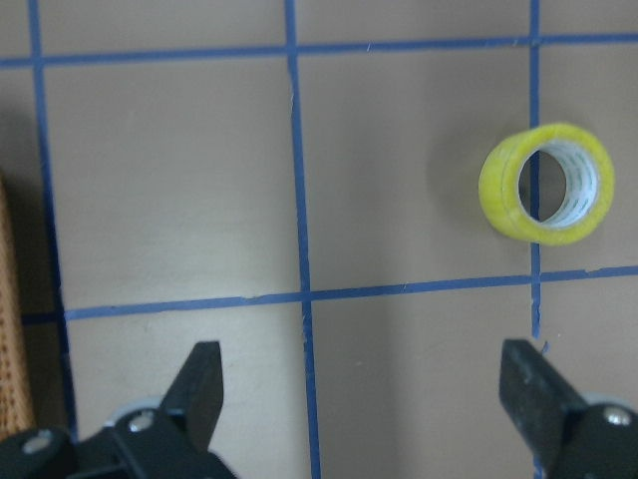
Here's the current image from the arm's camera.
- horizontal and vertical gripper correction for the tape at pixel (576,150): Right: 21.4 centimeters and up: 6.2 centimeters
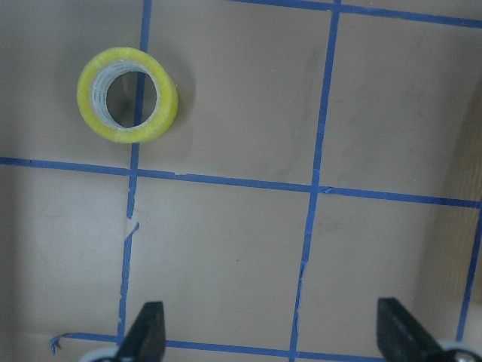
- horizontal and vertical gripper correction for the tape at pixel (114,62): Left: 16.5 centimeters and up: 17.2 centimeters
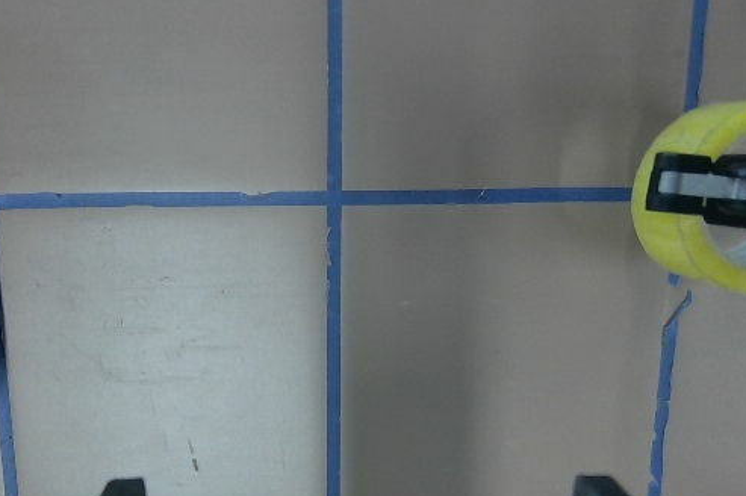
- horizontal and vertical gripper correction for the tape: Right: 17.3 centimeters and up: 3.7 centimeters
